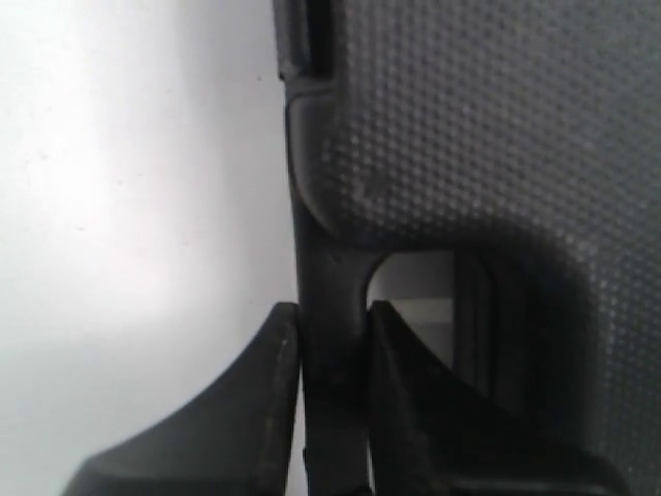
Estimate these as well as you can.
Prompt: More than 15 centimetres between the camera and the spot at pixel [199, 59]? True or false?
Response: False

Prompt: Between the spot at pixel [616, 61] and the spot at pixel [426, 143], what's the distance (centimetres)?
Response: Just about 2.8 centimetres.

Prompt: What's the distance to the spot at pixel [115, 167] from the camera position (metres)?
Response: 0.120 metres, roughly.

